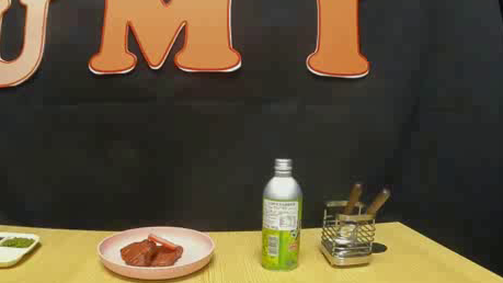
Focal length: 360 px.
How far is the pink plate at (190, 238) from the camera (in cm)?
64.7
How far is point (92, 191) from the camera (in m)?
0.873
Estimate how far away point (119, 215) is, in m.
0.883
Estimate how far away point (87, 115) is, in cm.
83.8
